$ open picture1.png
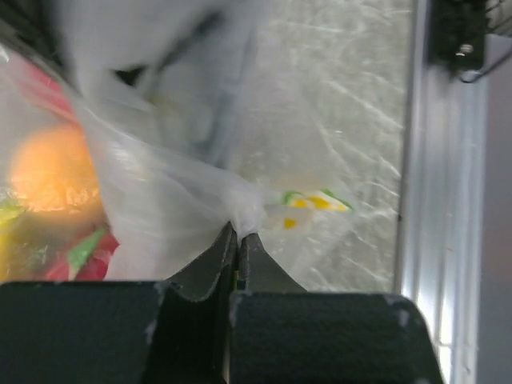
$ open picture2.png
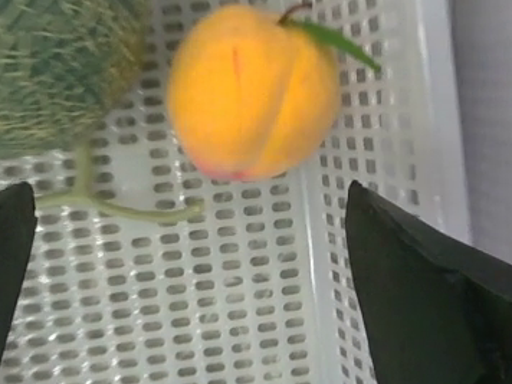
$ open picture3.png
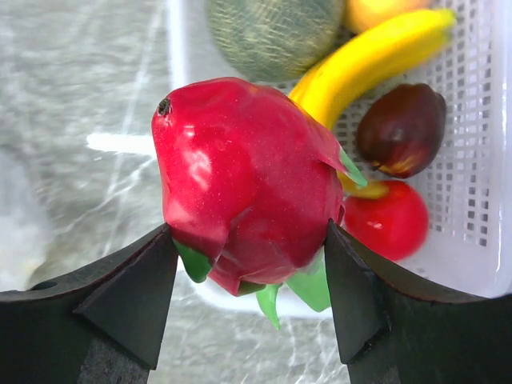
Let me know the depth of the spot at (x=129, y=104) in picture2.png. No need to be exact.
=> 12 inches from the camera.
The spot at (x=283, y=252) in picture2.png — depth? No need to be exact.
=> 13 inches or so.
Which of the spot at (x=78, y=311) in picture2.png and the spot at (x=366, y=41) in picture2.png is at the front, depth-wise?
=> The spot at (x=366, y=41) in picture2.png, it seems.
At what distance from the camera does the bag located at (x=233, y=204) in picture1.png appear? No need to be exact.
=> Depth: 6 inches.
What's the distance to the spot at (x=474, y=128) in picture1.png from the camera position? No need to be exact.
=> About 14 inches.
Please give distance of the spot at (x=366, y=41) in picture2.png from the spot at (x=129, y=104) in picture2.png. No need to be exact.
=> 5 inches
